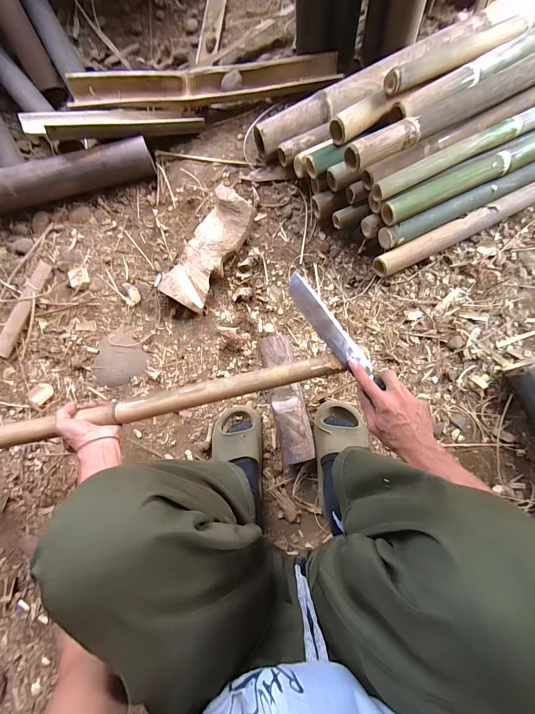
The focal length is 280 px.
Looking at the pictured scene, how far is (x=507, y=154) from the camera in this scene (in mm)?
569

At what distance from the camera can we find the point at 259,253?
0.708 metres

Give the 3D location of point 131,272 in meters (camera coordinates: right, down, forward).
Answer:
(-0.342, -0.212, 0.714)

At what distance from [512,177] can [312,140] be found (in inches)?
17.03

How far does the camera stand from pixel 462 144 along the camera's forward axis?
0.571 m

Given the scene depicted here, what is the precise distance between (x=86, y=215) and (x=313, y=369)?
71.2 cm

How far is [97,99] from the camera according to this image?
2.249ft

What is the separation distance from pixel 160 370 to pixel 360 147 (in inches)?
23.80

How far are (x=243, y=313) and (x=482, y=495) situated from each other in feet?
1.897

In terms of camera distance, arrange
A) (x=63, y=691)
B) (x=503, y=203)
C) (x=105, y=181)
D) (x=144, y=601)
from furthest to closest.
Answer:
1. (x=105, y=181)
2. (x=503, y=203)
3. (x=63, y=691)
4. (x=144, y=601)

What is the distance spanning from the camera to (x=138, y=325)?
0.690m

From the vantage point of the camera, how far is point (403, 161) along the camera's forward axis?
57.5 centimetres

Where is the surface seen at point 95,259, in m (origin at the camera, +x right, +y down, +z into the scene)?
(-0.430, -0.243, 0.713)

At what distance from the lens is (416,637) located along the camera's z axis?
0.163m

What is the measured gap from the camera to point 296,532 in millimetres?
612

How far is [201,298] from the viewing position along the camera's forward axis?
2.246ft

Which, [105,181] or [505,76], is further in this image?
[105,181]

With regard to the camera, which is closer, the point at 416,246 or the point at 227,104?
the point at 416,246

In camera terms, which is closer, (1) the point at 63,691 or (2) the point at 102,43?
(1) the point at 63,691

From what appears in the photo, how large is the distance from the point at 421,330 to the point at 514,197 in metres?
0.343

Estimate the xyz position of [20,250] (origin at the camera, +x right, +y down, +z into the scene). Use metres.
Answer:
(-0.617, -0.267, 0.711)

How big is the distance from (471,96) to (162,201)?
0.680 metres

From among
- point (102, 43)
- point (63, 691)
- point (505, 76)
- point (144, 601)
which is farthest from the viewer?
point (102, 43)
